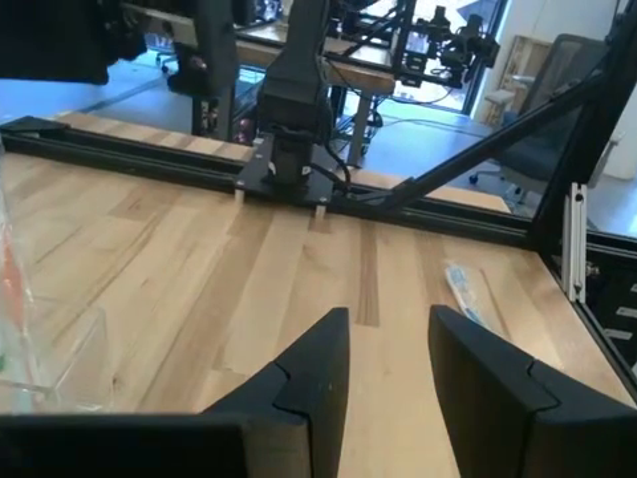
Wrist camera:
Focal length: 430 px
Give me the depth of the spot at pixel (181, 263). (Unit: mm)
434 millimetres

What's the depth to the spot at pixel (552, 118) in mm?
491 millimetres

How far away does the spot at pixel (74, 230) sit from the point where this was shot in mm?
458 millimetres

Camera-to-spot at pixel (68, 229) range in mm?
459 millimetres

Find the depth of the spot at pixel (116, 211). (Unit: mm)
501 millimetres

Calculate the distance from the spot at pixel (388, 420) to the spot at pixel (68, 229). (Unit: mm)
369 millimetres

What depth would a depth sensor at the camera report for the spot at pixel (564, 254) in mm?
513 millimetres

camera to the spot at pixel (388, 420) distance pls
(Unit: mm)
308 millimetres

